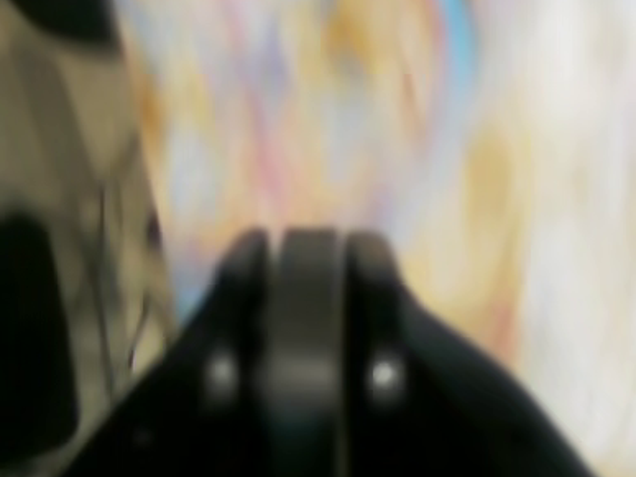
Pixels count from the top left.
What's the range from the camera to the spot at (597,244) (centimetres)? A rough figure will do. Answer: 15 cm or so.
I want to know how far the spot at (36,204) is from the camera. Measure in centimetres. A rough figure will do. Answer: I'd say 98 cm.
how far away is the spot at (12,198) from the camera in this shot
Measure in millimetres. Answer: About 990 mm from the camera.
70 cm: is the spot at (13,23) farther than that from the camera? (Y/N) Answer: Y
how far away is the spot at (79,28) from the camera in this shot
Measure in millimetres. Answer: Estimated at 1009 mm.
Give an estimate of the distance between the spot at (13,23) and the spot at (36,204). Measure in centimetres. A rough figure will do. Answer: Looks like 21 cm.
